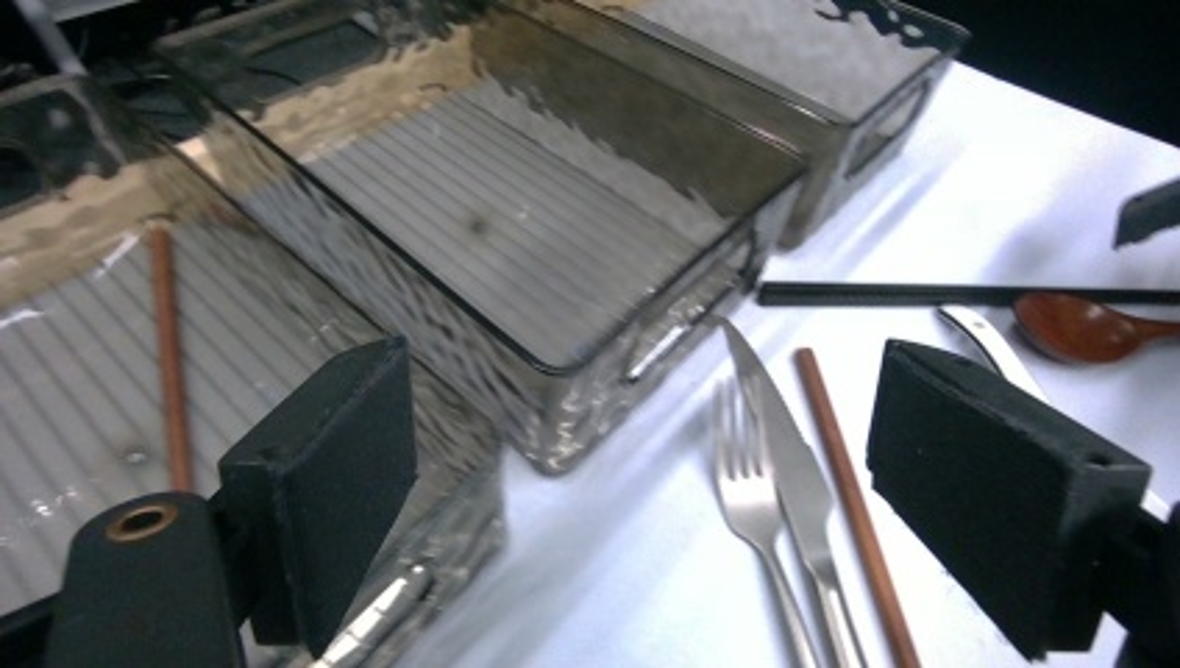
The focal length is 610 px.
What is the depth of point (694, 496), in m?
0.24
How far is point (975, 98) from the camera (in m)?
0.43
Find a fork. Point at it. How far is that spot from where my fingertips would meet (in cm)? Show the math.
Where the fingertips would meet: at (641, 374), depth ≈ 11.4 cm
Fork: at (747, 494), depth ≈ 23.8 cm
Forward = object depth - fingertip depth = 23.8 - 11.4 = 12.4 cm
Right of the fingertips ≈ 5.2 cm
Down from the fingertips ≈ 5.5 cm
Straight-line distance = √(forward² + right² + down²) = √(12.4² + 5.2² + 5.5²) = 14.5 cm
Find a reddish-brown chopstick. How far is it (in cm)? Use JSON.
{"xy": [157, 229], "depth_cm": 29.8}
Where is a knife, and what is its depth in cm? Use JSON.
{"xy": [805, 494], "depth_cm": 24.0}
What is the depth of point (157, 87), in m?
0.28
